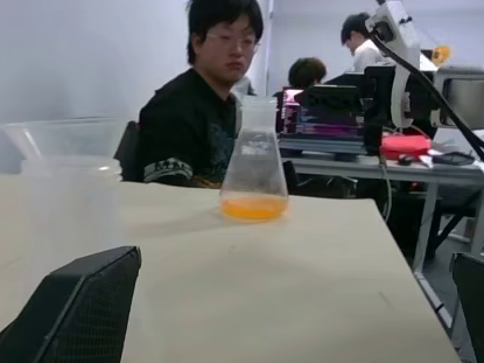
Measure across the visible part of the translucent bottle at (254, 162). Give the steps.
Physical size ~ 15.8 cm
Edges: (254, 97), (254, 220)
Apparent size = 220 - 97 = 123 px
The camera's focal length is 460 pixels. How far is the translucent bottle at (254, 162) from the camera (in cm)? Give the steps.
Depth = focal length * physical size / apparent size = 460 * 15.8 / 123 = 59.1 cm
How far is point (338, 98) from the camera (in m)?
0.469
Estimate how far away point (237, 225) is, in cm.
60.2
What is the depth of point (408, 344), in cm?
33.0
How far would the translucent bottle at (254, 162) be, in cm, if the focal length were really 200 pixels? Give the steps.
Depth = focal length * physical size / apparent size = 200 * 15.8 / 123 = 25.7 cm
